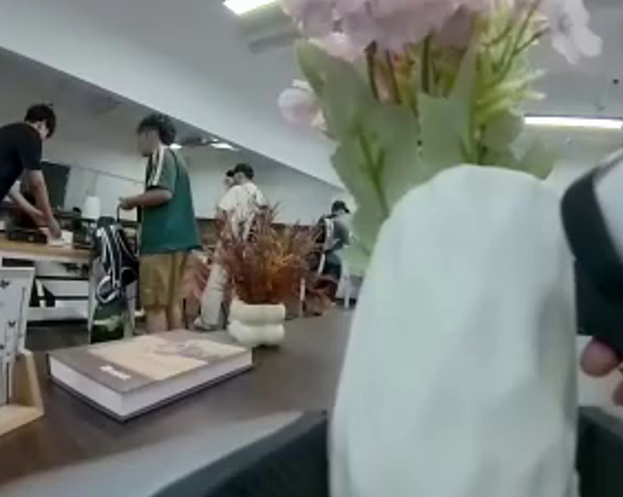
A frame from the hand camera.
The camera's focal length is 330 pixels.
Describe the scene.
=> A large white vase with flowers and green leaves stands close to the camera, near a dark table holding a thick book and a small pot of reddish-brown dried plants. Several people are in the background of a room with ceiling lights, some of them standing near a counter on the left.
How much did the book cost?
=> Can't tell from the photo.
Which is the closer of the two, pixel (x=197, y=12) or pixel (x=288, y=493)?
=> Pixel (x=288, y=493)
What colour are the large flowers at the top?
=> They are pale pink.
